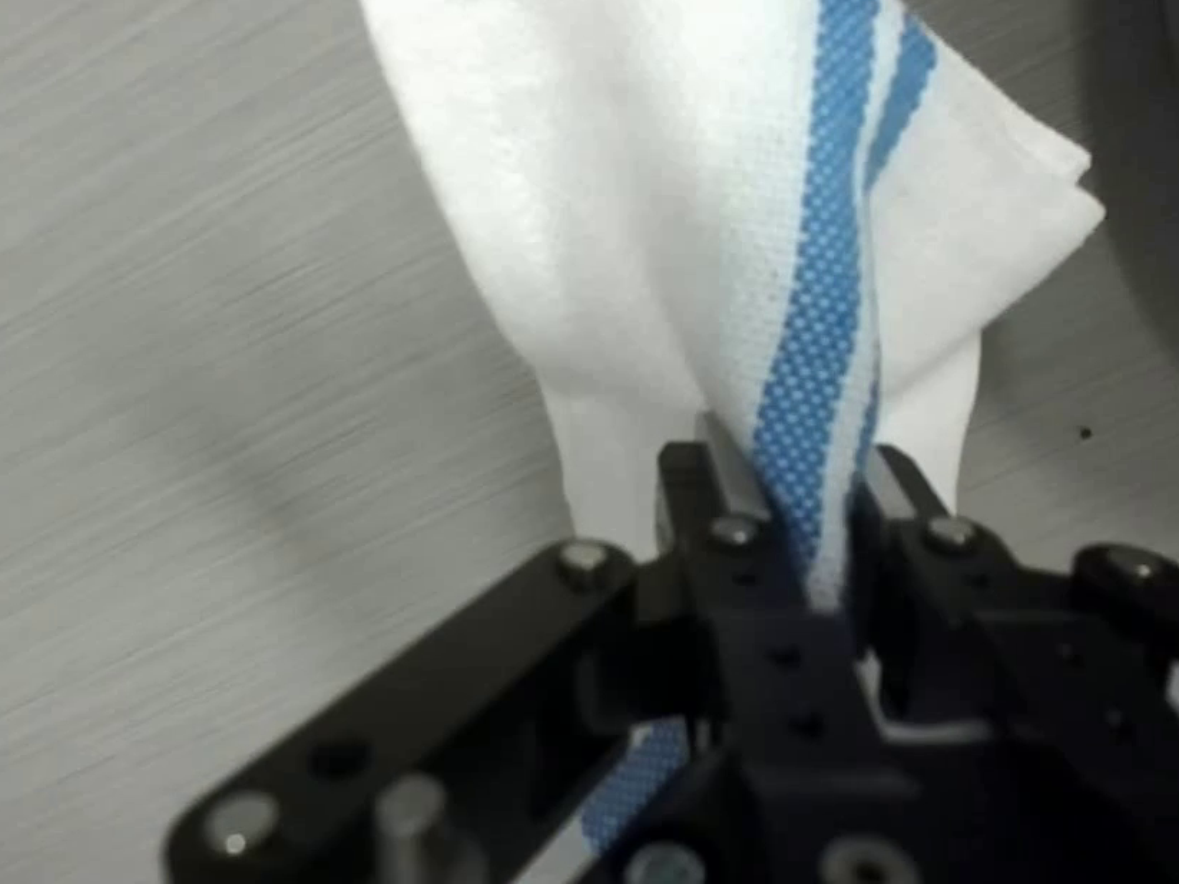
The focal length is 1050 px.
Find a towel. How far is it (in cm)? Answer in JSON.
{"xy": [757, 201], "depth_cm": 14.7}
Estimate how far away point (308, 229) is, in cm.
27.9
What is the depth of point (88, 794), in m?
0.345
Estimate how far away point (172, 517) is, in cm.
30.9
